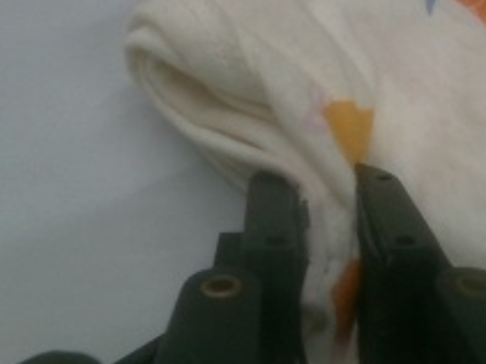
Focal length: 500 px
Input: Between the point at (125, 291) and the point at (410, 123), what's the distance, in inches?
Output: That's roughly 2.5 in.
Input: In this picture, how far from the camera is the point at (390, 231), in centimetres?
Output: 7.3 cm or so.
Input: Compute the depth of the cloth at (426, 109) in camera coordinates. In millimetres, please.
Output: Somewhere near 93 mm.
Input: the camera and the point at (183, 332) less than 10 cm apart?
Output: yes
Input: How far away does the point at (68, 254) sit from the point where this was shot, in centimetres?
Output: Roughly 10.1 cm.
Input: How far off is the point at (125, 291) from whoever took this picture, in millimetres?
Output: 100 mm from the camera.
